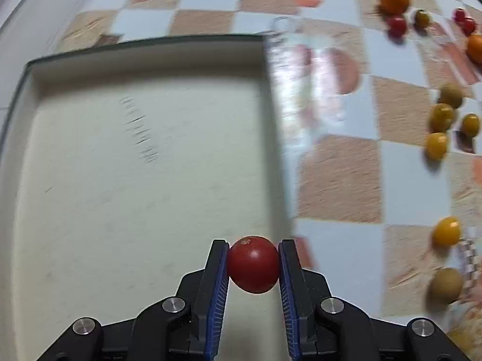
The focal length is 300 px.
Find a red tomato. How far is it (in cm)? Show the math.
Location: (252, 259)
Edge pixels: (253, 235), (253, 293)
Size in pixels = 293 - 235 = 58 px
Physical size ≈ 2.3 cm
Distance from the camera = focal length × physical size / size in pixels = 300 × 2.3 / 58 = 11.9 cm
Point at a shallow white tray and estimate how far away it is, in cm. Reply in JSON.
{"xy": [137, 153], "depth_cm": 20.1}
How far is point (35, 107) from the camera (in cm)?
20.8
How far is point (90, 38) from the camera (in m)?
0.246
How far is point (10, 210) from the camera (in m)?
0.172
